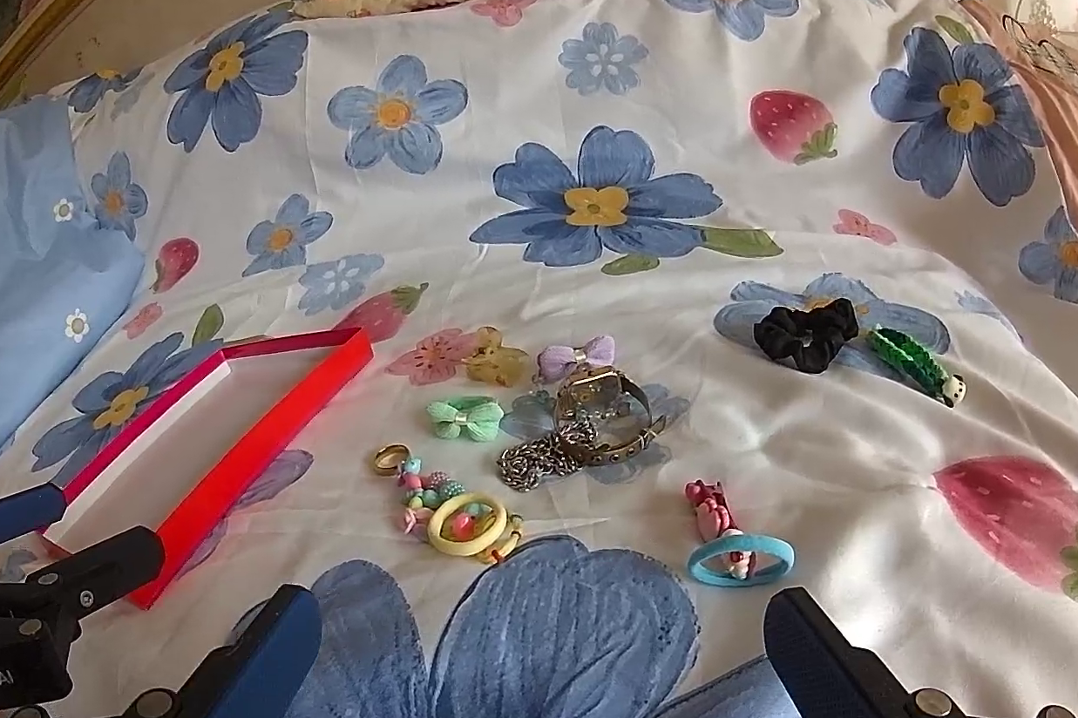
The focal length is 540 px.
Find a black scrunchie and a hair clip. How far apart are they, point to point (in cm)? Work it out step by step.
Black scrunchie: pixel (812, 338), depth ≈ 30.7 cm
Hair clip: pixel (599, 354), depth ≈ 34.6 cm
Difference across the image ≈ 13.5 cm
Depth difference = 34.6 - 30.7 = 3.9 cm
Straight-line distance = √(difference across the image² + depth difference²) = √(13.5² + 3.9²) = 14.1 cm
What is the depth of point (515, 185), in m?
0.616
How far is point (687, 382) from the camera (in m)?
0.321
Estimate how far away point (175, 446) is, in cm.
39.8
